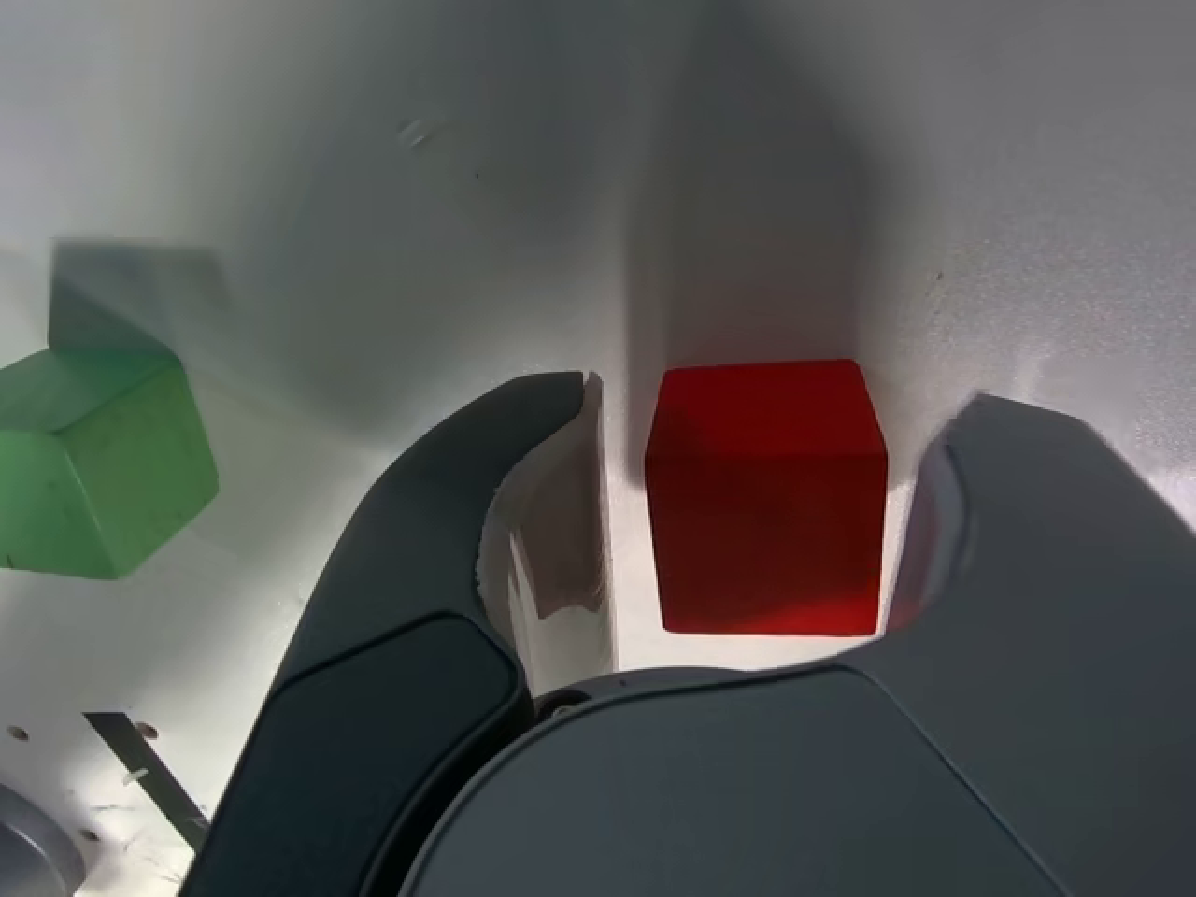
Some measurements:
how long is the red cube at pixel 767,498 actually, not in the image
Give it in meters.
0.055 m
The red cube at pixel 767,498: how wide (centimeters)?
3.8 cm
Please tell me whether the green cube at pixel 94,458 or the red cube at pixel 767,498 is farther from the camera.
the green cube
